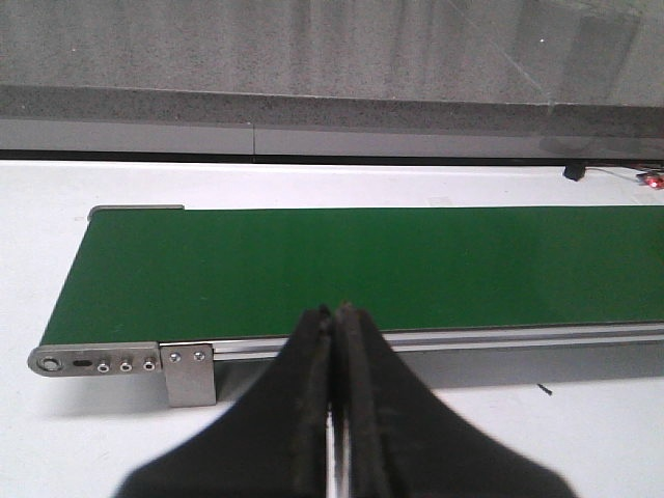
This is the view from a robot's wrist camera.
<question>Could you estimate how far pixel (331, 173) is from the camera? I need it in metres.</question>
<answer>0.656 metres.</answer>
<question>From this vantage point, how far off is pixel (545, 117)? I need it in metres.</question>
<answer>0.657 metres.</answer>
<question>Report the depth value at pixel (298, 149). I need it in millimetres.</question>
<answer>662 millimetres.</answer>
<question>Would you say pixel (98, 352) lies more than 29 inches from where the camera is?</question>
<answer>Nope.</answer>
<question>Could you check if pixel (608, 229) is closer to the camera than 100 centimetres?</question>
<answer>Yep.</answer>
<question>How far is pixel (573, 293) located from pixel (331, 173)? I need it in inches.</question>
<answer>13.2 inches.</answer>
